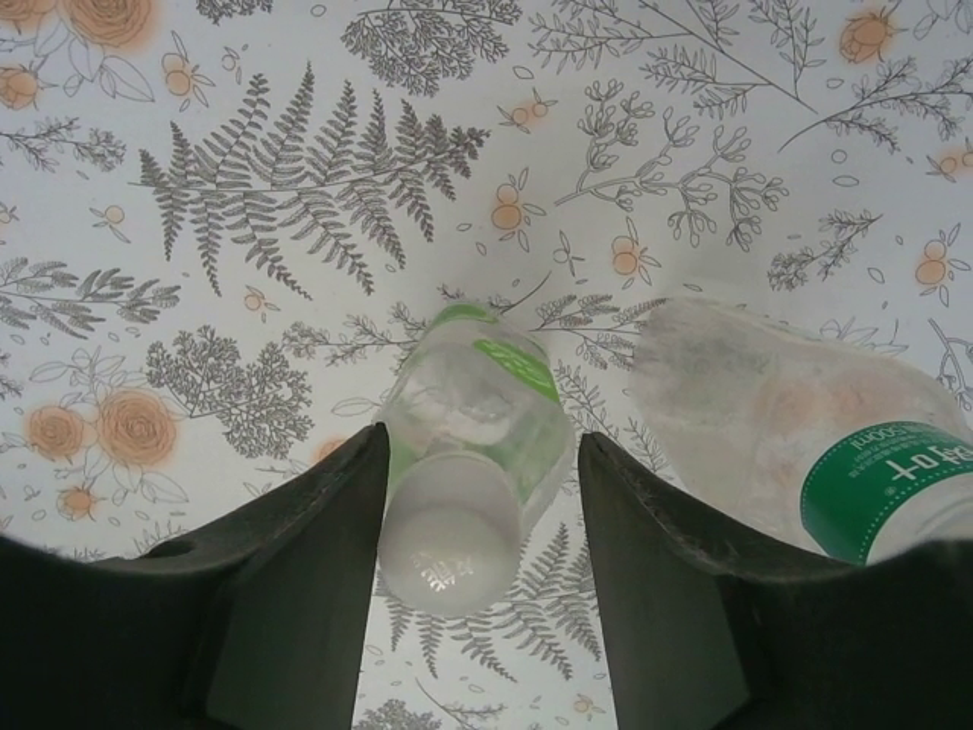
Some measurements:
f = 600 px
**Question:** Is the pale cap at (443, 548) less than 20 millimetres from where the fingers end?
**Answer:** no

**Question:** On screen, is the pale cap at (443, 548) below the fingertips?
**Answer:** yes

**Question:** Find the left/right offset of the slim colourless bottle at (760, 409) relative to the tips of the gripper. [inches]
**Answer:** 3.1 to the right

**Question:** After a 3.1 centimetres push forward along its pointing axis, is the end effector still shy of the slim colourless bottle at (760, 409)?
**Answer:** no

